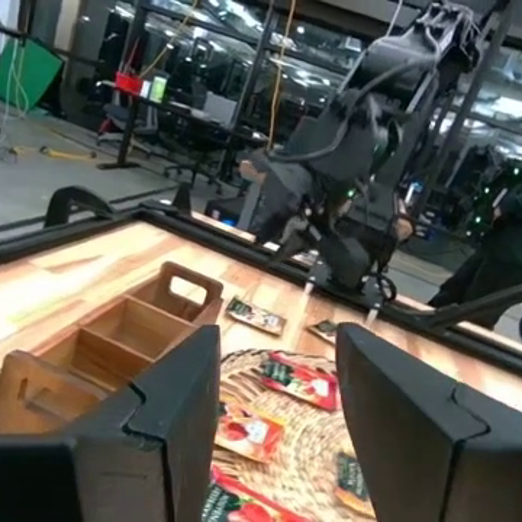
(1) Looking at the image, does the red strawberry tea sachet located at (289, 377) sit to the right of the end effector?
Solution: Yep.
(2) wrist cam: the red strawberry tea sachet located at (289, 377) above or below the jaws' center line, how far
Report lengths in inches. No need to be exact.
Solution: Down 8 in.
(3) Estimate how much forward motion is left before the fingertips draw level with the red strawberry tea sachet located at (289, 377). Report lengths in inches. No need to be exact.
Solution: 12 in.
